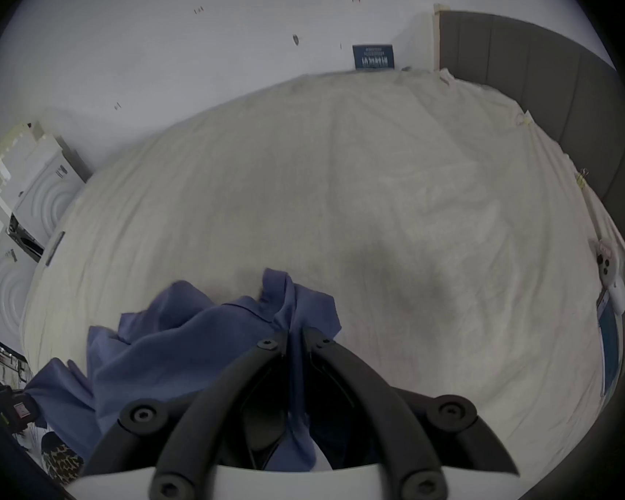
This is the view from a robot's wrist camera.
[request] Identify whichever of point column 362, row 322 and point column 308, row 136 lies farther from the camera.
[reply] point column 308, row 136
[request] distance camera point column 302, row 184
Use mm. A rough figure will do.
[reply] 252 mm
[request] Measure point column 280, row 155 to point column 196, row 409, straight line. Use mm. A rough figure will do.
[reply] 319 mm
